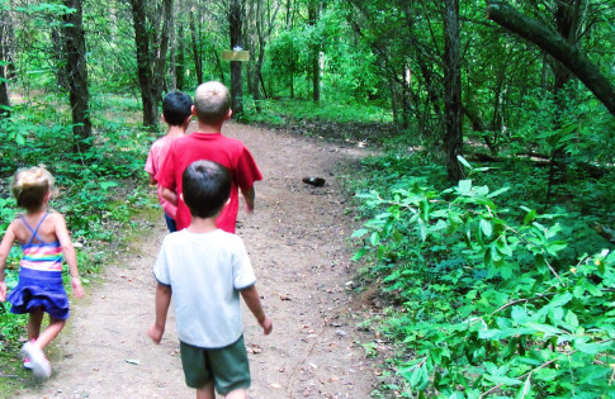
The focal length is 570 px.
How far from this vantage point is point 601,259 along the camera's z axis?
260cm

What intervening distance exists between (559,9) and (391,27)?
328 centimetres

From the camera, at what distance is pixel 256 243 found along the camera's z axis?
801 cm

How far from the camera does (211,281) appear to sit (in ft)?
9.52

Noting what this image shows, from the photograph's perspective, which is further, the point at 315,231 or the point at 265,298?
the point at 315,231

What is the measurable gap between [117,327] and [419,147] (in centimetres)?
912

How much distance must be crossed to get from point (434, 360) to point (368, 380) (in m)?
1.85

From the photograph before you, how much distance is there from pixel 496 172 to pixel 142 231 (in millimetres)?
5622

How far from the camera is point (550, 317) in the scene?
2475mm

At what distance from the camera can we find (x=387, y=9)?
36.5 ft

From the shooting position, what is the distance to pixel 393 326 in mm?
5223

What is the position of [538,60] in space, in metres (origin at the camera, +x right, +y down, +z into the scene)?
(3.85, -2.34, 10.48)

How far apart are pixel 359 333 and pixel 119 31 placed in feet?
34.5

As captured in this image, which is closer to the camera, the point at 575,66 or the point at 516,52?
the point at 575,66

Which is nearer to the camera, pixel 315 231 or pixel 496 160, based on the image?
pixel 315 231

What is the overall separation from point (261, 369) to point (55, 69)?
7997 millimetres

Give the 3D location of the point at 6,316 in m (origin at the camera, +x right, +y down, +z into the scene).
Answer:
(-2.60, 1.01, 4.59)

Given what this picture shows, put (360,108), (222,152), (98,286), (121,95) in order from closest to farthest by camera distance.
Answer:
(222,152), (98,286), (121,95), (360,108)

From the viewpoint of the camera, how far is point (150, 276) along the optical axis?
253 inches

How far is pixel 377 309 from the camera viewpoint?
576cm

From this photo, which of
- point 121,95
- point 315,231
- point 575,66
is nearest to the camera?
point 575,66

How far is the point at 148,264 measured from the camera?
6.79 m

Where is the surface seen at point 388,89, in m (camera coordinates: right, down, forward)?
(1.71, -2.38, 12.97)
